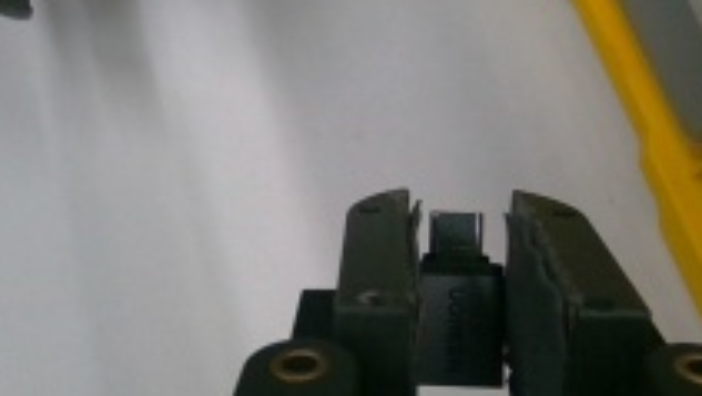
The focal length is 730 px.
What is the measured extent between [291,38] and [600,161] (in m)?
0.14

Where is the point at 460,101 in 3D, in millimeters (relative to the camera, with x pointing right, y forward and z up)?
(47, 303, 41)

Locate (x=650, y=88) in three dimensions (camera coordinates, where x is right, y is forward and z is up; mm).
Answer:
(115, 272, 42)

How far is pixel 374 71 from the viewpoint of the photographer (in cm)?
31.0

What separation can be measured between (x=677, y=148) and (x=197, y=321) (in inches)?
7.53

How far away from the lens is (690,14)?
0.23 metres

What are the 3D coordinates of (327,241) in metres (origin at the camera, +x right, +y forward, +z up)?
(-0.009, 0.286, -0.017)

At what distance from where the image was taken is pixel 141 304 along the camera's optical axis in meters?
0.28

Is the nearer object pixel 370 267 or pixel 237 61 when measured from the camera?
pixel 370 267

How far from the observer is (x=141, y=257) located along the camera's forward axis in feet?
0.95

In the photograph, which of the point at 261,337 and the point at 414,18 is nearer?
the point at 261,337

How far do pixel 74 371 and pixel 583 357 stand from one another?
0.803 feet

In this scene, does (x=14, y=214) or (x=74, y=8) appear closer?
(x=14, y=214)

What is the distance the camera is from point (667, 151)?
26.3cm

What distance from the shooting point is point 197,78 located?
12.38 inches

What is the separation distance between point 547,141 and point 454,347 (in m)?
0.22

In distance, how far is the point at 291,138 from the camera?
30.2 cm

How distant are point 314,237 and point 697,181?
0.475 feet

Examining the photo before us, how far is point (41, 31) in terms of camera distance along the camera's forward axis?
0.33 m

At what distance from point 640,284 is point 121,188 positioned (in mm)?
209

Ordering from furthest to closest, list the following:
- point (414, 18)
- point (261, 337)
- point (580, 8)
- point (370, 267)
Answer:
point (414, 18) → point (580, 8) → point (261, 337) → point (370, 267)

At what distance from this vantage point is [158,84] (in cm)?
31.4

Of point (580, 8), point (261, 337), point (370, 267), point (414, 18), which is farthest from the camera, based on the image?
point (414, 18)
